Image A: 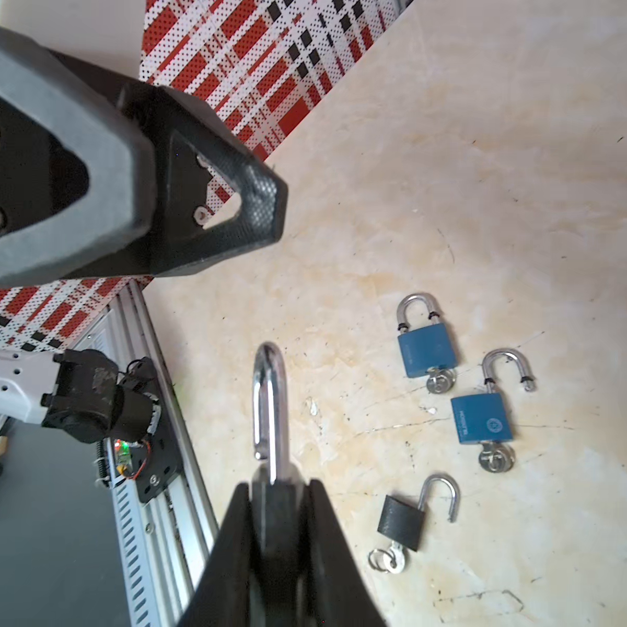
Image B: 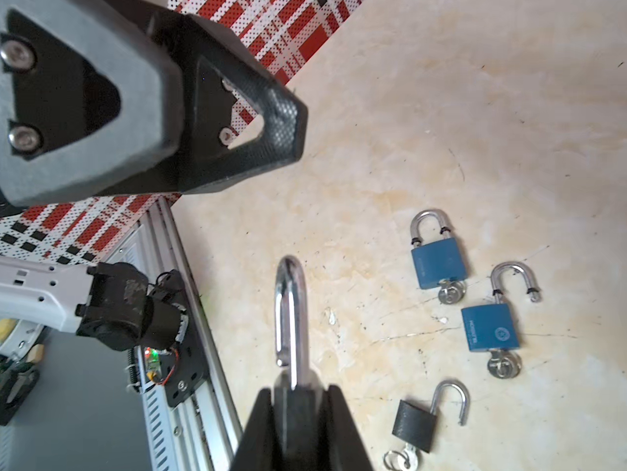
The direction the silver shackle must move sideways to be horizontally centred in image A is left.
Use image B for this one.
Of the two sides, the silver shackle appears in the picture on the right.
